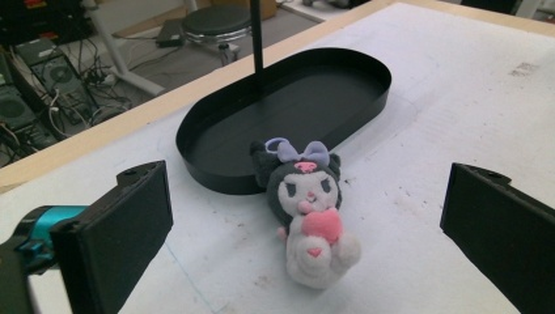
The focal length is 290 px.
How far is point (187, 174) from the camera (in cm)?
31.1
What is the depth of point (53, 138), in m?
1.32
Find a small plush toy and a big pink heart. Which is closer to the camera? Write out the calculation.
Small plush toy: at (297, 177), depth ~ 22.5 cm
Big pink heart: at (322, 225), depth ~ 19.7 cm
Depths: 19.7 < 22.5
Closer to the camera: big pink heart
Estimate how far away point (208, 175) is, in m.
0.27
